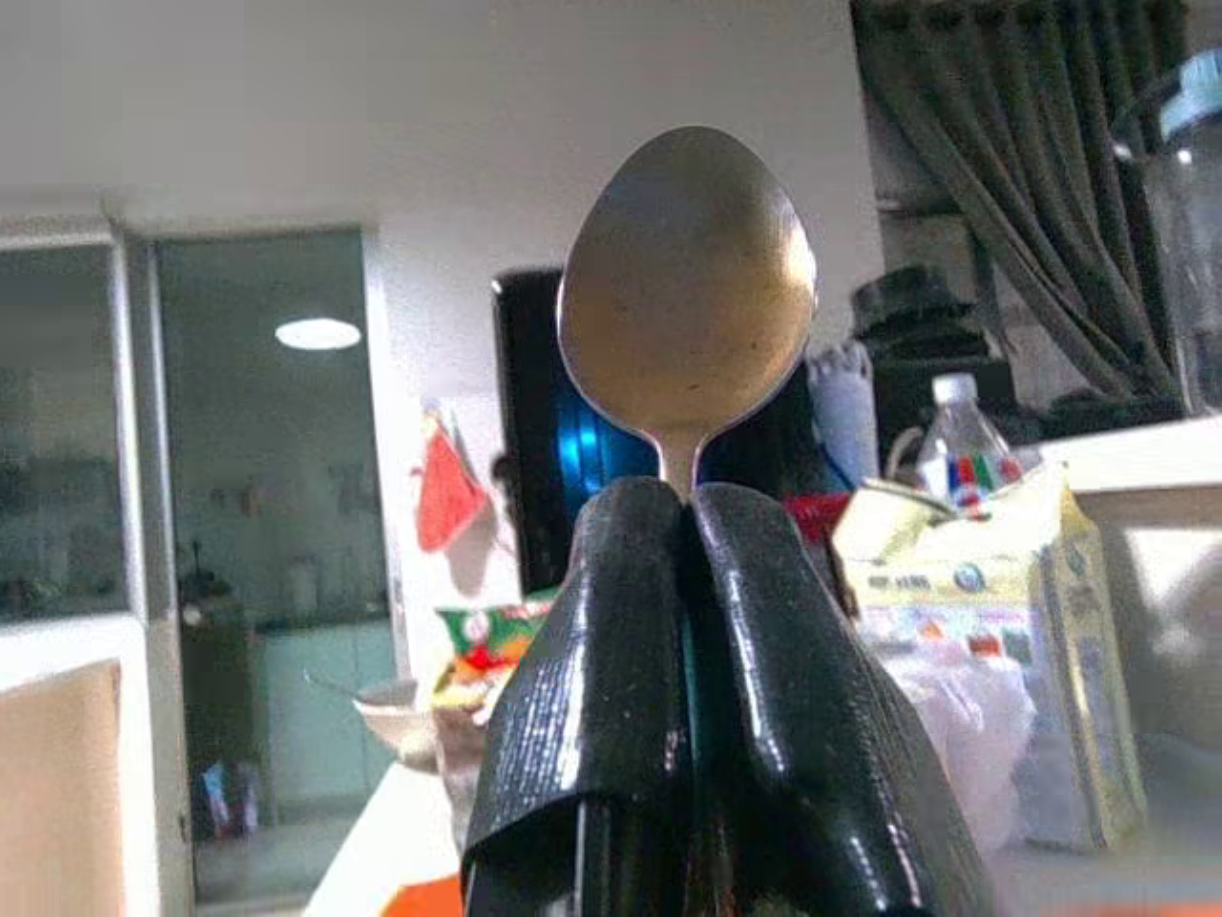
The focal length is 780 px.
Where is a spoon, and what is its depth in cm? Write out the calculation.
Location: (686, 308)
Endpoints: (590, 402), (779, 188)
Apparent span = √((779 - 590)² + (402 - 188)²) = 286 px
Real span ≈ 5.0 cm
Distance from the camera = focal length × real span / apparent span = 780 × 5.0 / 286 = 13.6 cm
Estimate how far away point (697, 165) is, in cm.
13.8
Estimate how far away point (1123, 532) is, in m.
0.513
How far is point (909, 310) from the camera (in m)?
1.001
